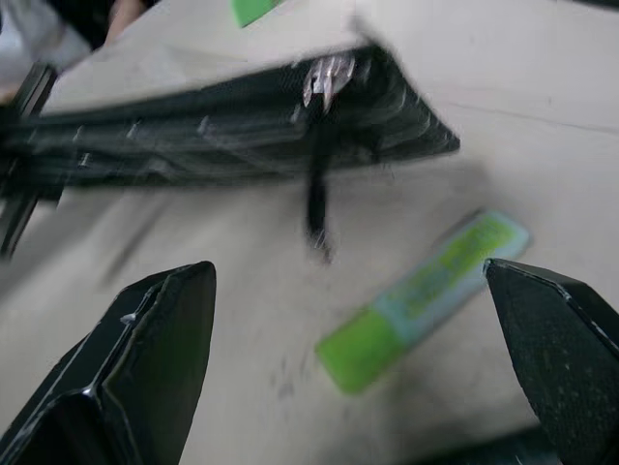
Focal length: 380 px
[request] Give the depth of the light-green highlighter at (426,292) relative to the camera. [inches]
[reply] 7 inches
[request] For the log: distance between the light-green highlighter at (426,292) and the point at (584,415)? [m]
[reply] 0.11 metres
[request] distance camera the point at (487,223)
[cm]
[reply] 18 centimetres
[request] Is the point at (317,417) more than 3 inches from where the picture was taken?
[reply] yes
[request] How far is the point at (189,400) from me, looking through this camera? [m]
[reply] 0.08 metres
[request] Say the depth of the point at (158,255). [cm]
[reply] 26 centimetres
